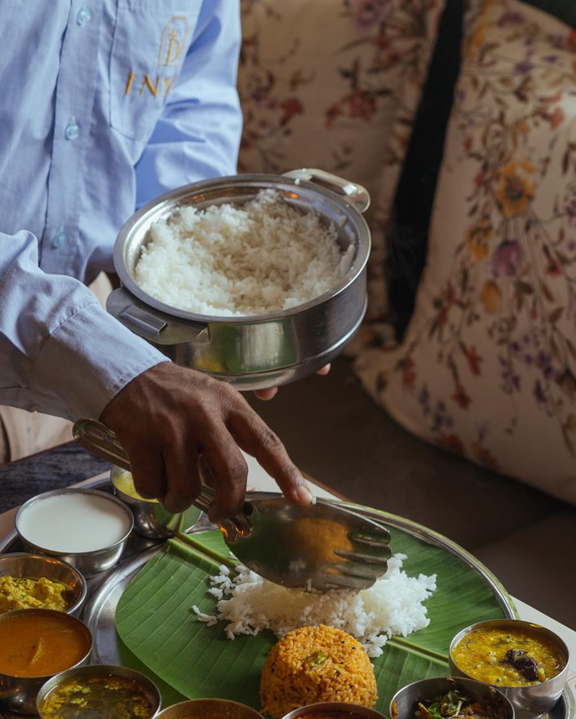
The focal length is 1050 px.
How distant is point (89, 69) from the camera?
1.32 metres

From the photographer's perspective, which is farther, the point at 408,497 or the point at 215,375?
the point at 408,497

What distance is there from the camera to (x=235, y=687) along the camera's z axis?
100 centimetres

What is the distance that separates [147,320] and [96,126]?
455 millimetres

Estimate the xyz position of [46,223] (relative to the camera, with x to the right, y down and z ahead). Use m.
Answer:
(-0.31, -0.18, 1.37)

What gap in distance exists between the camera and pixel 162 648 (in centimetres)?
103

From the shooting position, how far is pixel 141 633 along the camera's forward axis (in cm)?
105

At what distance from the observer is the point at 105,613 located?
108 centimetres

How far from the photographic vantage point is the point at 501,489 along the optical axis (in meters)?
1.91

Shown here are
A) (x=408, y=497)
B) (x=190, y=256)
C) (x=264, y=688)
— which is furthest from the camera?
(x=408, y=497)

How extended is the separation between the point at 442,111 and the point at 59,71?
110 centimetres

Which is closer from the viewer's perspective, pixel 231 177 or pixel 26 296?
pixel 26 296

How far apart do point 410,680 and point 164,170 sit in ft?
2.78

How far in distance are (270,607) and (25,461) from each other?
0.42m

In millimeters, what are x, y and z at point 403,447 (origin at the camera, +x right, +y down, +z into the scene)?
(222, 171, 2023)

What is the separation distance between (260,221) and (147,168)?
1.25 feet

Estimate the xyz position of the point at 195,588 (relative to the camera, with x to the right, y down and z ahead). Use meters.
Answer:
(-0.10, 0.25, 1.12)

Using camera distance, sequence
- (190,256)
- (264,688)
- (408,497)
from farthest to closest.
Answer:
(408,497)
(190,256)
(264,688)

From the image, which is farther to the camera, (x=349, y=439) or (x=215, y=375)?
(x=349, y=439)

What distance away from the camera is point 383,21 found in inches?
83.4

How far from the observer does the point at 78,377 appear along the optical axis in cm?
101

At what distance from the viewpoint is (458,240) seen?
1.96 metres

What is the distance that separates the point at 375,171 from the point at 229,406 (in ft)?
4.45
